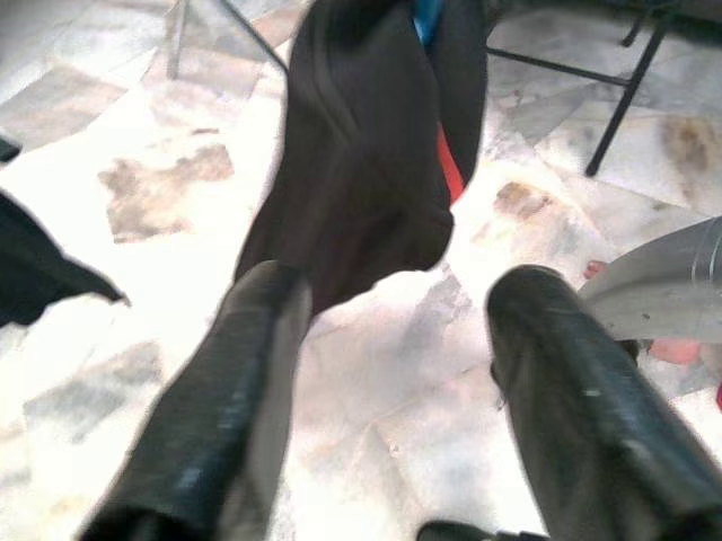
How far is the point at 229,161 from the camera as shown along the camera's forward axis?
101.9 cm

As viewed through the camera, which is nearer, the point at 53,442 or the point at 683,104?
the point at 53,442

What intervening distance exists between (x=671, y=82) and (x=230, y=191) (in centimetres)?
104.4

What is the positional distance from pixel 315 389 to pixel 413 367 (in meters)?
0.18

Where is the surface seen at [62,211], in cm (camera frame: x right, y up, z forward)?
(-66.0, 13.8, 99.5)

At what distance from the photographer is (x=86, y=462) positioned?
0.78 meters

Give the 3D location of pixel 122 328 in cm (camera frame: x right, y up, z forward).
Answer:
(-46.1, -10.7, 87.2)

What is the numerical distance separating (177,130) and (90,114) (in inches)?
9.53

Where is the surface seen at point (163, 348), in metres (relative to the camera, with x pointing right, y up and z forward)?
(-0.372, -0.143, 0.851)

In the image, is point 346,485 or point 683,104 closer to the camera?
point 346,485

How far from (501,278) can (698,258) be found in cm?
27.6

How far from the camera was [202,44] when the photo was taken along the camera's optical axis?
1.18 m

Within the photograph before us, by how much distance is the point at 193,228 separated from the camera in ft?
3.13

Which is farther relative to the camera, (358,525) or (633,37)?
(633,37)

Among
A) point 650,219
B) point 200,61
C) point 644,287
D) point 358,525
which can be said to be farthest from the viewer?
point 200,61

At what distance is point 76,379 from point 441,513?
69.3 centimetres

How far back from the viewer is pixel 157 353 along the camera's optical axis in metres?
0.85

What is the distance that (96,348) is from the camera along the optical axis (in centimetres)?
85.7

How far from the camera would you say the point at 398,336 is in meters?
0.83

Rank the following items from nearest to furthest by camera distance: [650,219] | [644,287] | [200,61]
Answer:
[644,287] → [650,219] → [200,61]

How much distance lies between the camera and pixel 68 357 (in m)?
0.85

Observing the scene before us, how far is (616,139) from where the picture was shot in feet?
3.24

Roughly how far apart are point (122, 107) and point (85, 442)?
0.78 meters
